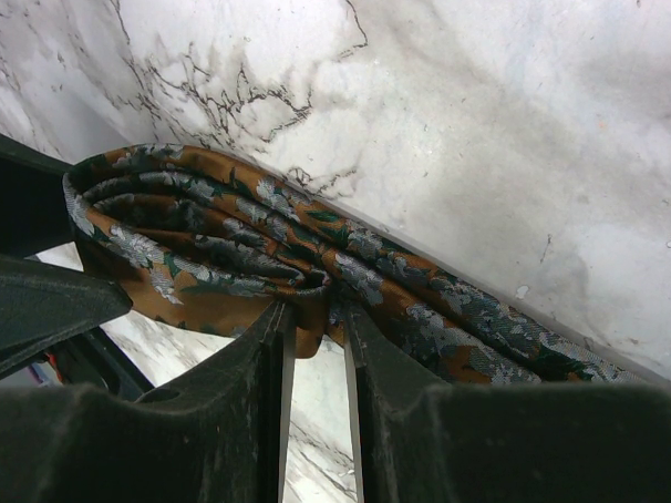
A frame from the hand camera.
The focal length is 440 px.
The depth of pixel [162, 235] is 14.6 centimeters.
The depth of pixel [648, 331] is 10.4 centimeters.
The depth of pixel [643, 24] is 8.4 centimeters.
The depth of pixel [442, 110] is 11.2 centimeters.
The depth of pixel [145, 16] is 15.9 centimeters.
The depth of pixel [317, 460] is 20.6 centimeters.
